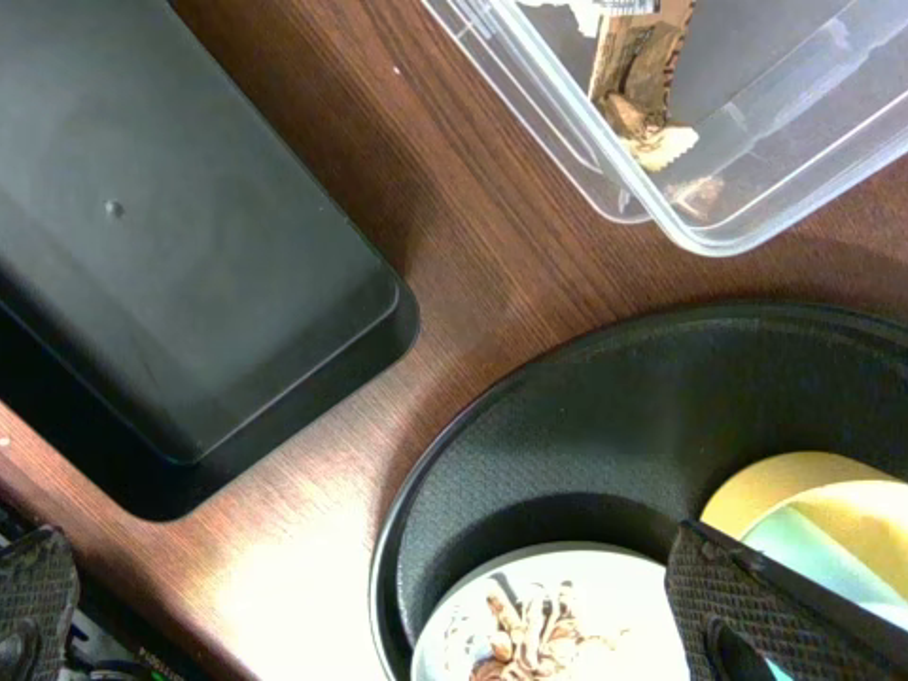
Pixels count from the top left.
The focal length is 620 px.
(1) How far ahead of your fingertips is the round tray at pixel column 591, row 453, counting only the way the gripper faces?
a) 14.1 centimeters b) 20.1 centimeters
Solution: b
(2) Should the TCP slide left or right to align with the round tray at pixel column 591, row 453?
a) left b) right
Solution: b
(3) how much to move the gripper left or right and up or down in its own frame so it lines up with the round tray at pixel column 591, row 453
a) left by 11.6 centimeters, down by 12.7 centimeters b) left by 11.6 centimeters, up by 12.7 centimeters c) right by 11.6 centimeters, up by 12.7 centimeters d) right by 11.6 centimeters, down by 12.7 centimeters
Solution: d
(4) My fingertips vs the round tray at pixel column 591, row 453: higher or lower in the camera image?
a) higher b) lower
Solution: b
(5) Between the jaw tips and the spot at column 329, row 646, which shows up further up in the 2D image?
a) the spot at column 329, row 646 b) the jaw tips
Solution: b
